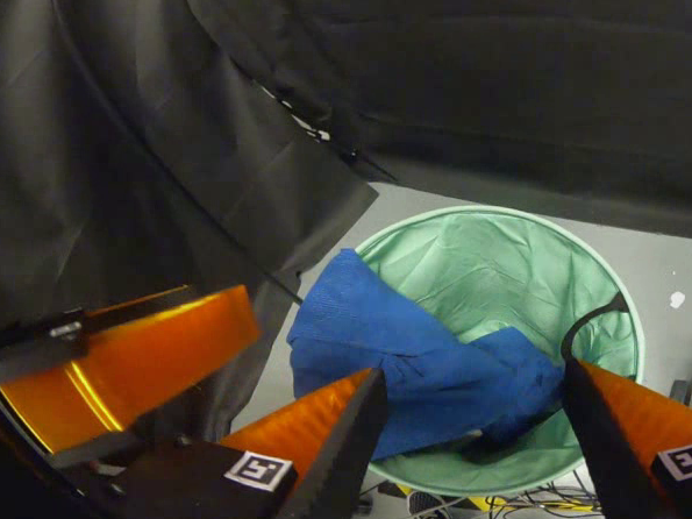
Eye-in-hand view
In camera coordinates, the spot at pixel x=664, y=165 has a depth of 57.1 cm.
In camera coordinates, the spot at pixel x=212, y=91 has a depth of 75.2 cm.
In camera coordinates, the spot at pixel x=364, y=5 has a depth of 53.8 cm.
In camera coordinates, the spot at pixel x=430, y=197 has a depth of 107.7 cm.
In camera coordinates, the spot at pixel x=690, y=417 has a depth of 7.2 cm.
